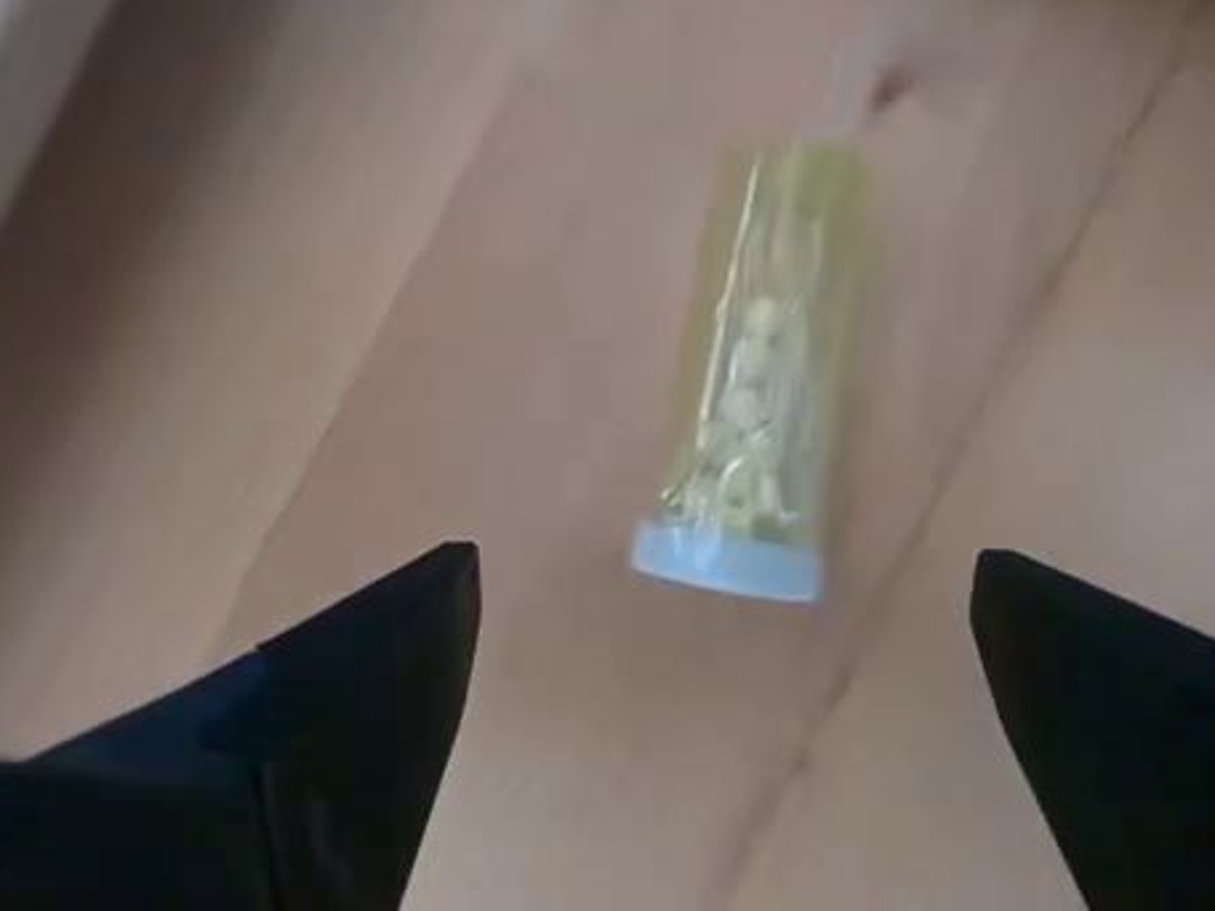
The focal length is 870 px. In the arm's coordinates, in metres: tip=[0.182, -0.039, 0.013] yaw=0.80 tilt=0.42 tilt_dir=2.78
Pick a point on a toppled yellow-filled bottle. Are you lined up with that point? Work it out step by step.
Toppled yellow-filled bottle: at (734, 534)
Where the gripper would land: (750, 548)
Offset right in the image ~ -0.003 m
Offset up in the image ~ 0.003 m
Image right, in the arm's axes = (cos(yaw), sin(yaw)) = (cos(0.80), sin(0.80)) = (0.697, 0.717)
Image up, in the arm's axes = (-sin(yaw), cos(yaw)) = (-0.717, 0.697)
Move = offset right * image right + offset up * image up = -0.003 * (0.697, 0.717) + 0.003 * (-0.717, 0.697) = (-0.004, 0.000) m
New position = tip + move = (0.182, -0.039) + (-0.004, 0.000) = (0.178, -0.039) m
Length of the move = sqrt((-0.004)**2 + 0.000**2) = 0.004 m
Lined up (within 0.02 m)? 0.004 < 0.02, so yes
